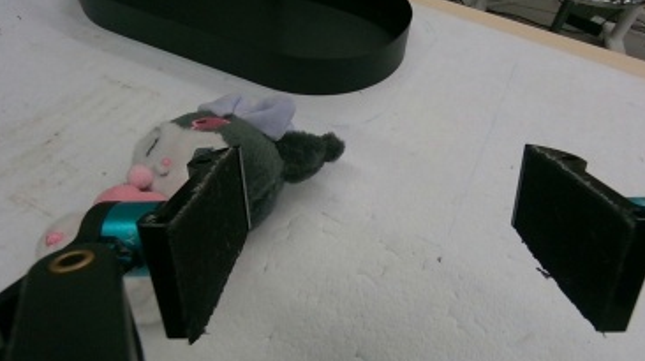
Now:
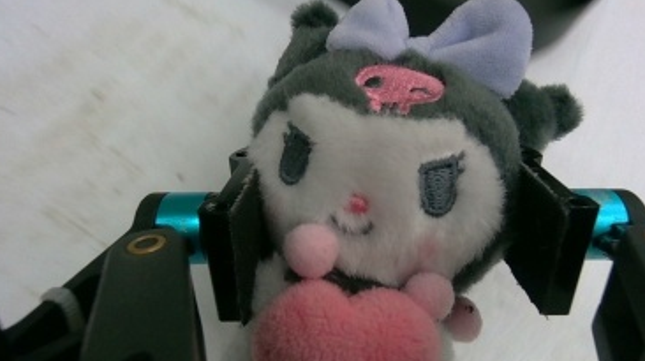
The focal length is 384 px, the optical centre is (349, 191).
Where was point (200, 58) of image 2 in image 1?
[128, 109]
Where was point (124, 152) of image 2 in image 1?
[68, 162]
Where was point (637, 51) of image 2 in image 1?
[449, 77]
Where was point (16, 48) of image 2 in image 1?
[9, 115]
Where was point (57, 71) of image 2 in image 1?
[33, 124]
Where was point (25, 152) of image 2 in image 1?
[3, 167]
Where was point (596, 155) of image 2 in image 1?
[410, 138]
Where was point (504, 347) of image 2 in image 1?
[325, 255]
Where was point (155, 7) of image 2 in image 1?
[103, 86]
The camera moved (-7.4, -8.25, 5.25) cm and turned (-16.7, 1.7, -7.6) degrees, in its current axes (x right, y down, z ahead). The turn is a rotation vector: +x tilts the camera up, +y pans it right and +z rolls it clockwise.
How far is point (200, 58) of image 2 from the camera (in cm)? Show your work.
In image 1: (128, 109)
Lens distortion: small
Corrected for the turn = (128, 109) rotated by (16.7, -1.7, 7.6) degrees = (105, -58)
Shift in y = -58 − 58 = -116 px
Pixels from centre = -58 − 191 = -249 px
Depth = (focal length × move down − pixels from centre × move ahead) ÷ shift = (384 × (-8.25) − (-249) × 5.25) ÷ (-116) = (-3168 − (-1307.25)) ÷ (-116) = -1860.75 ÷ (-116) = 16.0 cm
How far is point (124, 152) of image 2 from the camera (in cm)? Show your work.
In image 1: (68, 162)
Lens distortion: small
Corrected for the turn = (68, 162) rotated by (16.7, -1.7, 7.6) degrees = (40, -2)
Shift in y = -2 − 152 = -154 px
Pixels from centre = -2 − 191 = -193 px
Depth = (focal length × move down − pixels from centre × move ahead) ÷ shift = (384 × (-8.25) − (-193) × 5.25) ÷ (-154) = (-3168 − (-1013.25)) ÷ (-154) = -2154.75 ÷ (-154) = 14.0 cm
